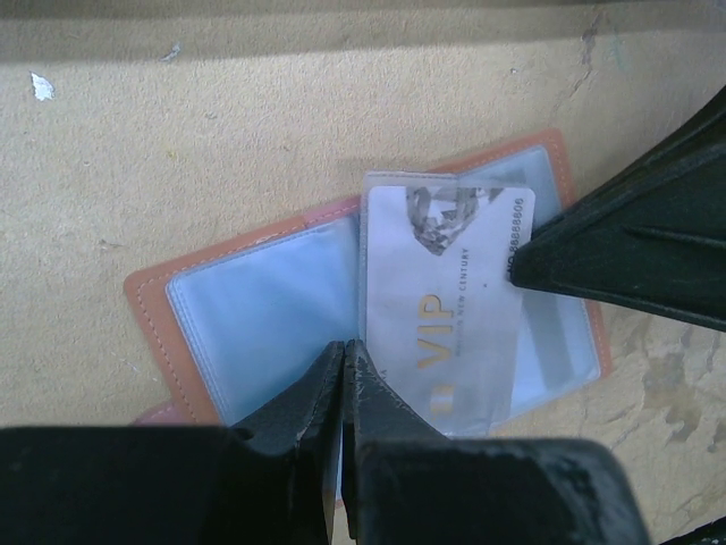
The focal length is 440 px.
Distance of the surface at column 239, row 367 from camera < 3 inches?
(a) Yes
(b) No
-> (b) No
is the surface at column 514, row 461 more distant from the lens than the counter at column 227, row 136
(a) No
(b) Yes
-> (a) No
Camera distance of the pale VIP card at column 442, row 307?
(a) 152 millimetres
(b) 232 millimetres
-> (a) 152 millimetres
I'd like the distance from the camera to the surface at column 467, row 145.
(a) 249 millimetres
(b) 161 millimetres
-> (b) 161 millimetres
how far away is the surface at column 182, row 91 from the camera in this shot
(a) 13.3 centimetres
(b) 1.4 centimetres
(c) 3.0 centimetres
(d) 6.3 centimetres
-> (a) 13.3 centimetres
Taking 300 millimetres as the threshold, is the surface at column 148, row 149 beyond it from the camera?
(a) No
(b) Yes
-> (a) No
